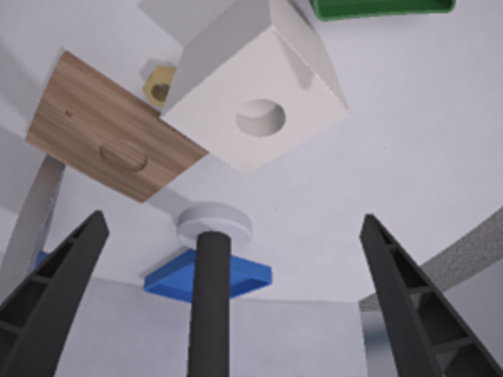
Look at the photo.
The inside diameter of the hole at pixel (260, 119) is 1 inch.
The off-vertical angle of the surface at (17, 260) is 0 degrees.
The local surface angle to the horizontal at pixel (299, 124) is 0 degrees.
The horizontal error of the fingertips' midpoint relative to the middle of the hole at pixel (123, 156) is 6 inches.
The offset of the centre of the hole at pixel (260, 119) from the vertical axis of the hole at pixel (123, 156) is 6 inches.
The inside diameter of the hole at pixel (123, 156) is 2 inches.
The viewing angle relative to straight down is 54 degrees.
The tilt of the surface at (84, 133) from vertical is 90 degrees.
